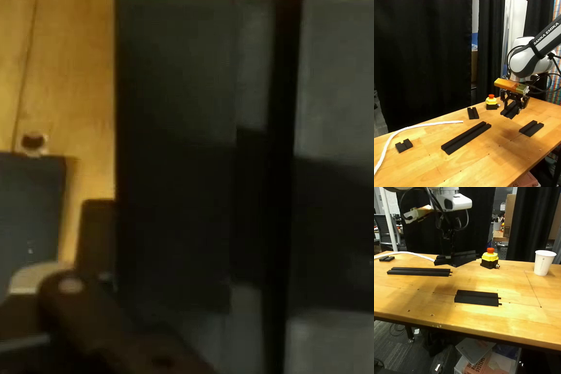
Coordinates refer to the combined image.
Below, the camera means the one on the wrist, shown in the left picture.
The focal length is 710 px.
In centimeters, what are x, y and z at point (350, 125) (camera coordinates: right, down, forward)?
(3.3, -1.3, 14.6)

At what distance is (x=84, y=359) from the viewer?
102 mm

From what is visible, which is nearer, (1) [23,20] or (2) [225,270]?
(2) [225,270]

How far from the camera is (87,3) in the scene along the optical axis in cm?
25.8

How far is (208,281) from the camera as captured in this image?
0.152 meters

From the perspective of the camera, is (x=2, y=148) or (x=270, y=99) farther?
(x=2, y=148)

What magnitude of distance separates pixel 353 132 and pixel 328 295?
1.38 inches

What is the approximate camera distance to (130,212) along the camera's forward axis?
14.8cm

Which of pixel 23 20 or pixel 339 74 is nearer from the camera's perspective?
pixel 339 74

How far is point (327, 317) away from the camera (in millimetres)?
157

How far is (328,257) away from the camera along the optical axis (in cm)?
15.3

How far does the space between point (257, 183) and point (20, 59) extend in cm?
14.0

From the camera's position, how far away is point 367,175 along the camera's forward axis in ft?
0.492

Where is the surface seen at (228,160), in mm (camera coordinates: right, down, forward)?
(8, -5, 147)

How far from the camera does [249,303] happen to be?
0.162m

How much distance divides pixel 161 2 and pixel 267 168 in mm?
43
